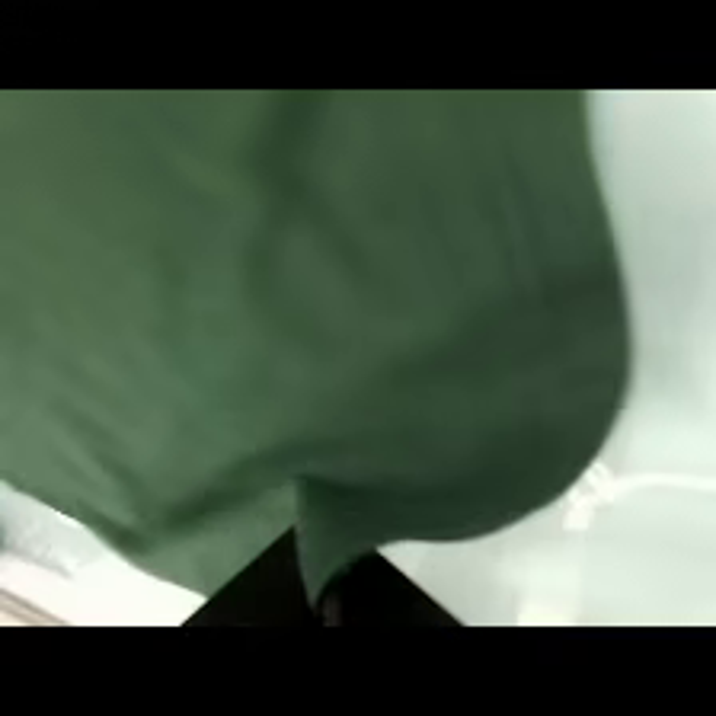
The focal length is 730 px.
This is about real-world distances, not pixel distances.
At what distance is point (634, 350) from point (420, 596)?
6.9 cm

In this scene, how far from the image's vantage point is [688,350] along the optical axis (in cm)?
14.8

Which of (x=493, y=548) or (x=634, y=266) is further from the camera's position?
(x=493, y=548)

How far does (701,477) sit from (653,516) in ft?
0.058

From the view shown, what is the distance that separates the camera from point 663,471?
16.8cm

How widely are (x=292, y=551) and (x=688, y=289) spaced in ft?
0.325

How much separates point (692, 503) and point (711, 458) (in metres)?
0.014

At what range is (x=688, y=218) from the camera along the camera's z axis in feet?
0.441

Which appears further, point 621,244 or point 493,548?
point 493,548

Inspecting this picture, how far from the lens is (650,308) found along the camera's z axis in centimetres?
14.8

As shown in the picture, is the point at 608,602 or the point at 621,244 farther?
the point at 608,602

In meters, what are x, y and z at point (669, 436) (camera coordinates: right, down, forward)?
(0.079, 0.008, 0.162)

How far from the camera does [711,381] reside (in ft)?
0.489

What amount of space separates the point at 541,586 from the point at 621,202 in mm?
117

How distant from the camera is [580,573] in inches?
7.90

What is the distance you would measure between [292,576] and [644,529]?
3.54 inches

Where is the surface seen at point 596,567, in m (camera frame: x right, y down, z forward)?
(0.076, 0.045, 0.196)

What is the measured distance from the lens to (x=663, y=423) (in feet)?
0.528

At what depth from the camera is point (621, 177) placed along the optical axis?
0.452 feet

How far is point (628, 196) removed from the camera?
139 millimetres

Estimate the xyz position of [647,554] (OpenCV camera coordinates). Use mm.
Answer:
(84, 39, 184)
